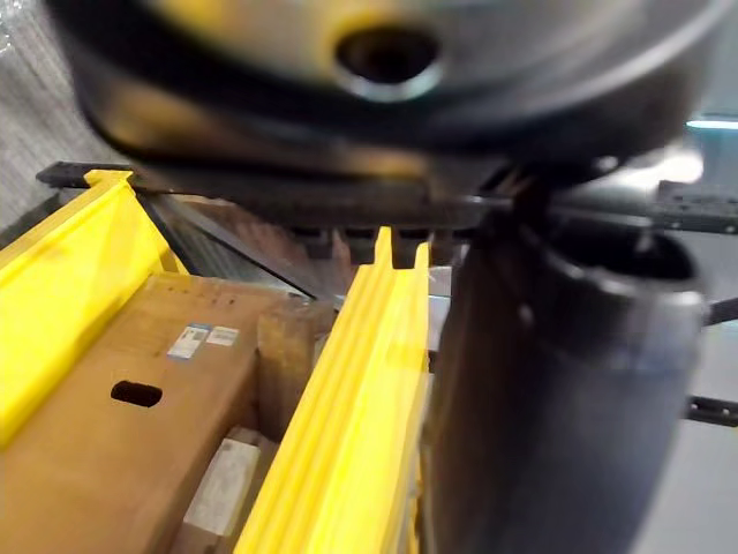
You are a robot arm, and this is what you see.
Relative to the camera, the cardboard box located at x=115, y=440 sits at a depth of 42.7 cm.
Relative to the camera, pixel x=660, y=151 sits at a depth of 4.5 cm.
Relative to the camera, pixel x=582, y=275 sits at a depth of 4.1 cm.
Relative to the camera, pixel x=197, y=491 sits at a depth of 39.4 cm.
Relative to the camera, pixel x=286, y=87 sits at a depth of 4.2 cm.
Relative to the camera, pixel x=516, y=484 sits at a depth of 4.7 cm.
